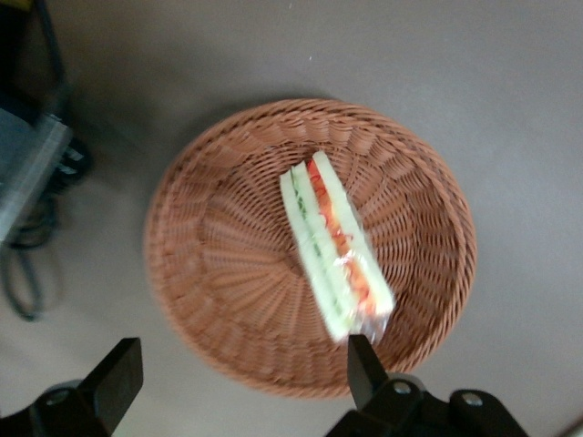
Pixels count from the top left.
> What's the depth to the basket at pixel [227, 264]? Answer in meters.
The basket at pixel [227, 264] sits about 0.365 meters away.
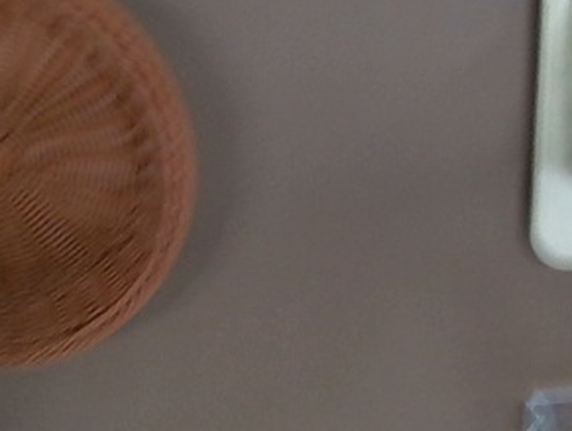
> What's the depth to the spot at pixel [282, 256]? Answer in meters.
The spot at pixel [282, 256] sits about 0.595 meters away.
